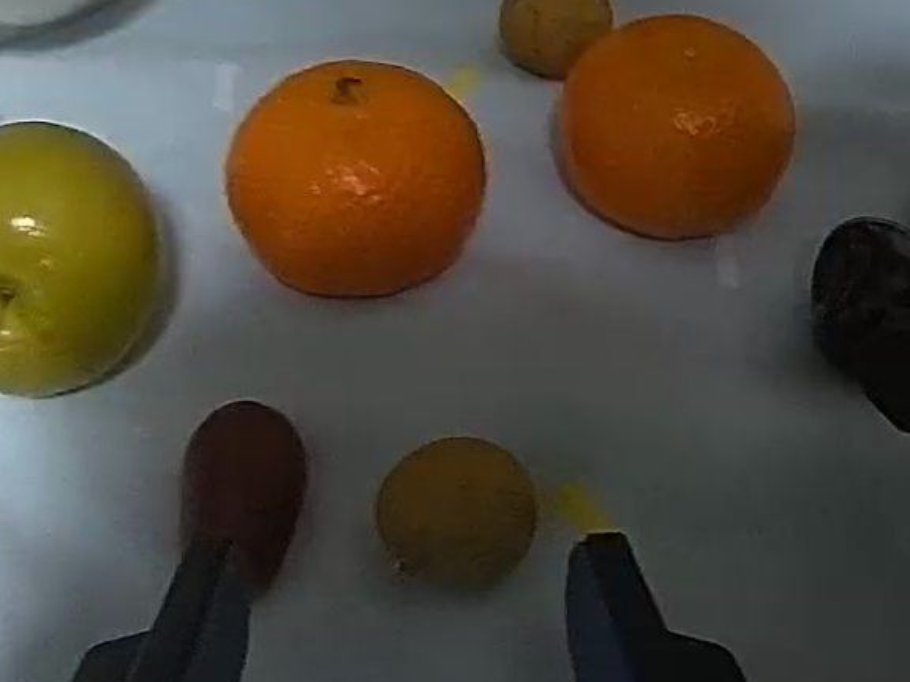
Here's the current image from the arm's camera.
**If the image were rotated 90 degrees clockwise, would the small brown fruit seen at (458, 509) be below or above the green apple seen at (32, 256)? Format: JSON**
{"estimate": "below"}

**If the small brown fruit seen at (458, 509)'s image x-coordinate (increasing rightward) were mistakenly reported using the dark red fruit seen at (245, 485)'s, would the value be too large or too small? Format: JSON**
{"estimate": "too small"}

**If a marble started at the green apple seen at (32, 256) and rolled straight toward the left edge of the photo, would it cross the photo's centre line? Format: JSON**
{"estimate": "no"}

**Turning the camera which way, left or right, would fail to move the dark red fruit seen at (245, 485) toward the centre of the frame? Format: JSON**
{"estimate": "right"}

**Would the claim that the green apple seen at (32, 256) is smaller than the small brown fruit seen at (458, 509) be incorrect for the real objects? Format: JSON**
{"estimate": "yes"}

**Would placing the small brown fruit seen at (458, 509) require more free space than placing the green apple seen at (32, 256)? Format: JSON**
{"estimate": "no"}

